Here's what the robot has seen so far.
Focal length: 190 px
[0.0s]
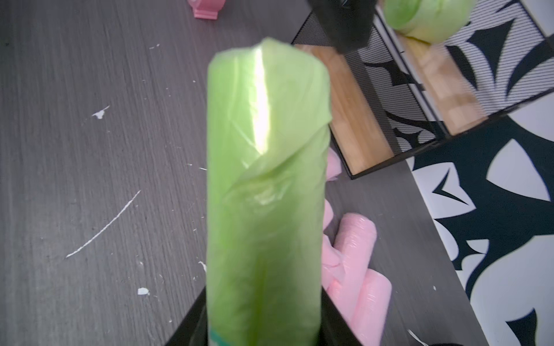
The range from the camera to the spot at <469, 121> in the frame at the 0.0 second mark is 269 mm.
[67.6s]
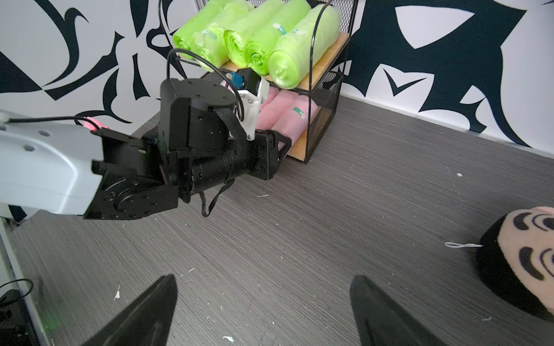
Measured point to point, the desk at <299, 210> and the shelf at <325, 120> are 211 mm apart.
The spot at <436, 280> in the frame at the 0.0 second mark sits 400 mm from the camera.
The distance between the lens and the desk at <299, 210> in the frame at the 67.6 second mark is 358 mm.
